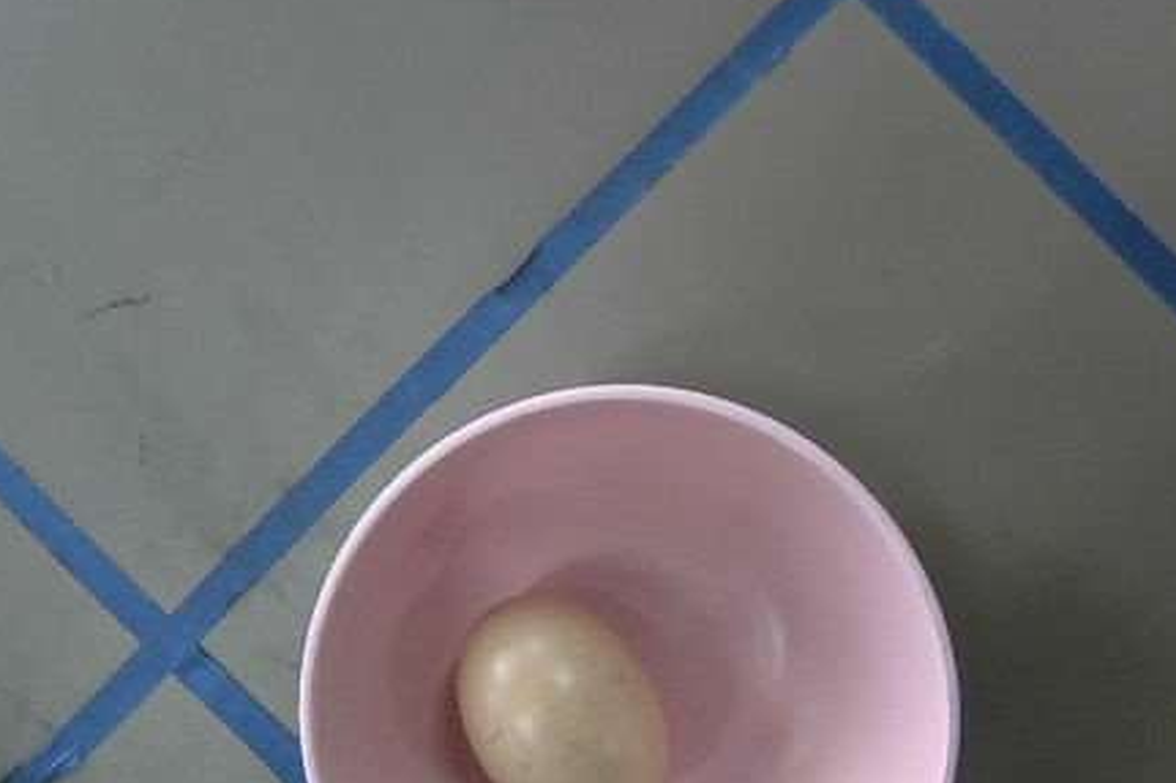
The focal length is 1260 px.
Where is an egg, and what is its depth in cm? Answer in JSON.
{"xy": [560, 702], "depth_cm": 27.7}
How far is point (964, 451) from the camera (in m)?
0.309
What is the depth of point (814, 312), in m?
0.311
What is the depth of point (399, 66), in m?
0.316
